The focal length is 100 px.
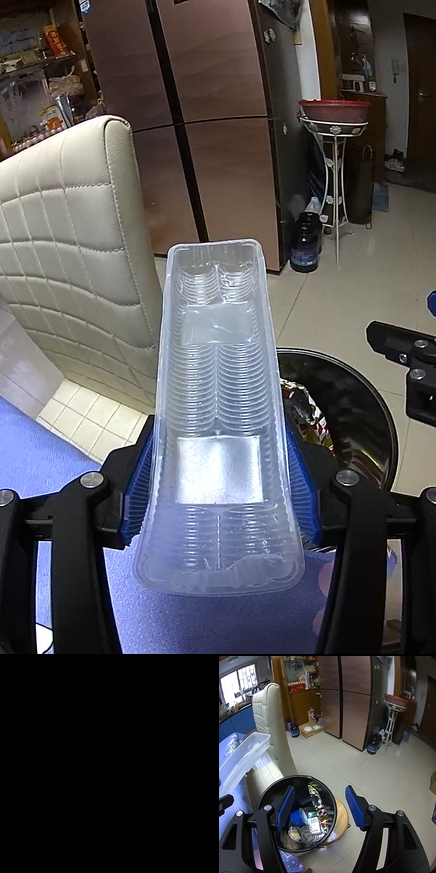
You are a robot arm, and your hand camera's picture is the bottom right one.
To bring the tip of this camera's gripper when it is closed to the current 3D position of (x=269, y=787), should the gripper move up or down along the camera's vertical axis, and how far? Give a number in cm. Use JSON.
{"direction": "down", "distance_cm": 3.5}

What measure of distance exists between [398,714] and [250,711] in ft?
11.292

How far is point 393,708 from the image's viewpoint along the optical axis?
3.005 feet

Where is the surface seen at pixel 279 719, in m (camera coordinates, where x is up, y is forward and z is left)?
(0.129, 0.250, 0.134)

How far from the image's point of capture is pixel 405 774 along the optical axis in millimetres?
1114

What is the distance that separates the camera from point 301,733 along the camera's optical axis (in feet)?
5.751

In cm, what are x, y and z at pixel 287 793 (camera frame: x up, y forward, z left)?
(-2.9, 9.6, 4.1)

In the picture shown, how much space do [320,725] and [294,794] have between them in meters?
1.889

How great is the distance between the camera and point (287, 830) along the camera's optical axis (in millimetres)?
350

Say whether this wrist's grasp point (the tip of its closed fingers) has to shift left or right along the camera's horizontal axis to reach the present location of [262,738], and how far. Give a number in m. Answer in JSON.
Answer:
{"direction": "left", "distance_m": 0.093}

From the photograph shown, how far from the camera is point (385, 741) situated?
1.486m

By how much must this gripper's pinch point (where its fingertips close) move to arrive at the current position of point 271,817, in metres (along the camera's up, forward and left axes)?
(-0.006, -0.066, 0.034)

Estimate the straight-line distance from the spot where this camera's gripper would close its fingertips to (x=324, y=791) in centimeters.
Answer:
15.9

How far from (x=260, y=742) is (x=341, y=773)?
1077mm

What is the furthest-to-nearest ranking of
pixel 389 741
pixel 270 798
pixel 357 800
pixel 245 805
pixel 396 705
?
pixel 389 741 → pixel 396 705 → pixel 270 798 → pixel 245 805 → pixel 357 800

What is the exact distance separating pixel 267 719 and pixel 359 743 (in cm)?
130.2

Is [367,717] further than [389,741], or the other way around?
[389,741]

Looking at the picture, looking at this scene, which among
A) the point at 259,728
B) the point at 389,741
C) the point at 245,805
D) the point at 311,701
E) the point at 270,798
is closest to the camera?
the point at 245,805

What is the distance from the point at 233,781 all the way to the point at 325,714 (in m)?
1.660

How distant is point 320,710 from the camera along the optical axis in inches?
71.06

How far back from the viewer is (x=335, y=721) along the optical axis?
148.3 centimetres

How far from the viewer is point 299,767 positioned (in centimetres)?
124.4

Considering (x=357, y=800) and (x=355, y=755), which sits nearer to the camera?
(x=357, y=800)

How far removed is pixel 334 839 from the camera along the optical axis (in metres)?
0.369

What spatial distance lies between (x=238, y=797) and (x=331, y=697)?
4.909 ft

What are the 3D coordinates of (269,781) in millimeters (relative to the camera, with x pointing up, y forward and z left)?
(-109, 570, 365)
